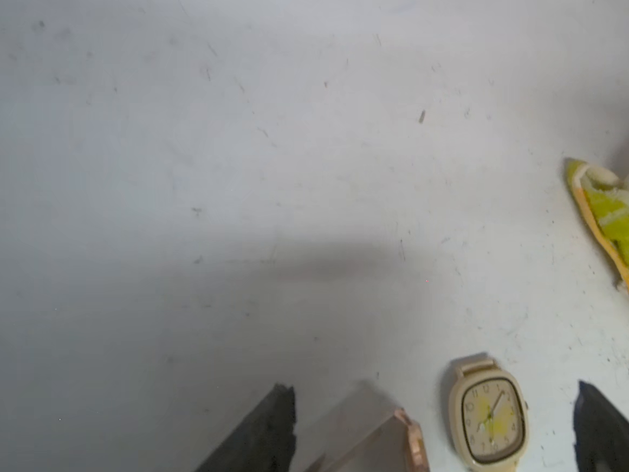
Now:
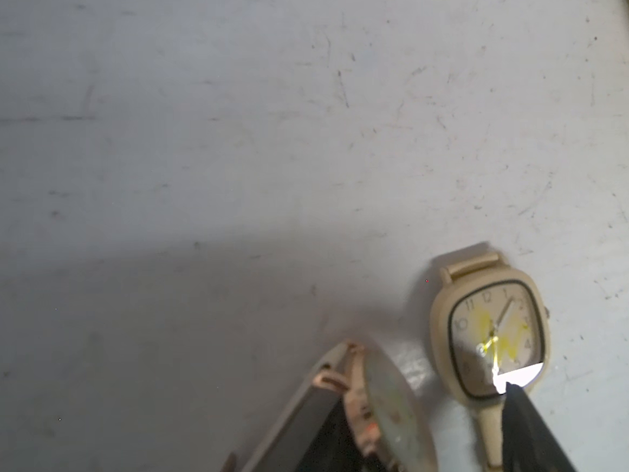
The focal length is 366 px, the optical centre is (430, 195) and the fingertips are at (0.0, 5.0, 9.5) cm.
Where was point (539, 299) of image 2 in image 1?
[521, 394]
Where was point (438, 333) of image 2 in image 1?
[454, 411]
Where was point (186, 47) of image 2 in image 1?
[325, 226]
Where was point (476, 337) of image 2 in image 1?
[479, 418]
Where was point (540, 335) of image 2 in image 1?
[522, 421]
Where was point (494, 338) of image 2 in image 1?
[491, 420]
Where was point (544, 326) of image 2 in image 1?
[525, 415]
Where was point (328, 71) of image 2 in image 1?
[395, 239]
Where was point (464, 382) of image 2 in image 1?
[472, 450]
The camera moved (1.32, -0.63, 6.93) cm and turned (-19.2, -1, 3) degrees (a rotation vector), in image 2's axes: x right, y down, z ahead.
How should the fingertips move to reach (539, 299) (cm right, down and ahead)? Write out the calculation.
In image 1: (521, 394)
Lens distortion: small, but non-square pixels can throw off triangulation
Depth ≈ 10.5 cm
Right of the camera ≈ 3.1 cm
Down from the camera ≈ 2.8 cm
Offset = (right, down, depth) - fingertips = (3.1, 2.8, 10.5) - (0.0, 5.0, 9.5) = (3.1, -2.2, 1.0) cm
Between the fingers? no
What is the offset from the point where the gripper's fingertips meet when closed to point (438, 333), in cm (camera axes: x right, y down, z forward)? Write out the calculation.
In image 1: (454, 411)
Lens distortion: small, but non-square pixels can throw off triangulation
Depth ≈ 9.8 cm
Right of the camera ≈ 0.2 cm
Down from the camera ≈ 3.4 cm
Offset = (right, down, depth) - fingertips = (0.2, 3.4, 9.8) - (0.0, 5.0, 9.5) = (0.2, -1.6, 0.3) cm
Between the fingers? maybe
